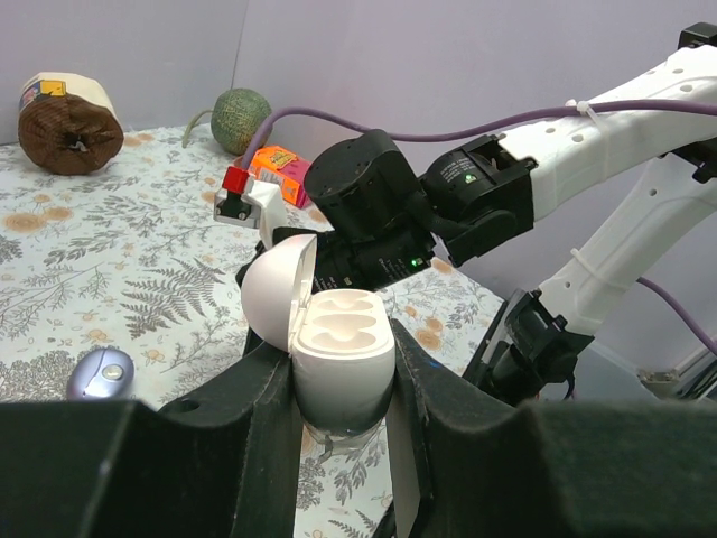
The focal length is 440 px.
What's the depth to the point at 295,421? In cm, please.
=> 11.0 centimetres
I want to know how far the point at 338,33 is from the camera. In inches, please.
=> 32.1 inches
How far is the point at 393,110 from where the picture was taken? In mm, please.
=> 815 millimetres
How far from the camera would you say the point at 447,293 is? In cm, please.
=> 73.4 centimetres
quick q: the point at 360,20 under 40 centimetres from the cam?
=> nope
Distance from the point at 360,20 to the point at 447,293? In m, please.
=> 0.513 metres
